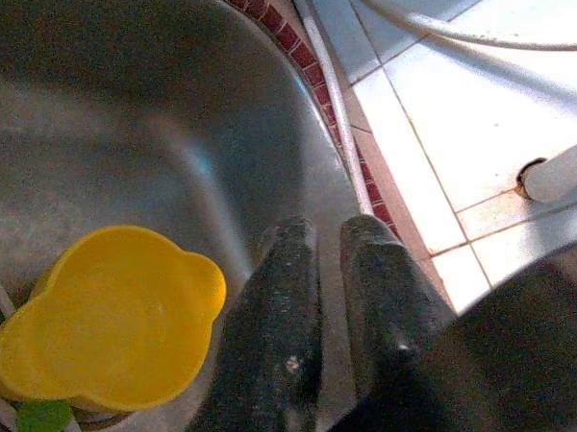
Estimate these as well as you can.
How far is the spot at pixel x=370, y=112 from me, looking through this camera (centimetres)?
Somewhere near 36.6 centimetres.
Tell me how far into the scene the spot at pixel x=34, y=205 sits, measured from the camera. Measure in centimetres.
It's 24.7 centimetres away.
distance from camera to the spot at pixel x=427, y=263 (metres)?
The camera is 0.349 metres from the spot at pixel x=427, y=263.
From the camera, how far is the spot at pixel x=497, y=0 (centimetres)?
It's 31.2 centimetres away.
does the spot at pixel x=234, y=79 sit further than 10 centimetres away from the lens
yes
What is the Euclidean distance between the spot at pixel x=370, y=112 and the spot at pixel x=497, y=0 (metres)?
They're about 0.134 metres apart.
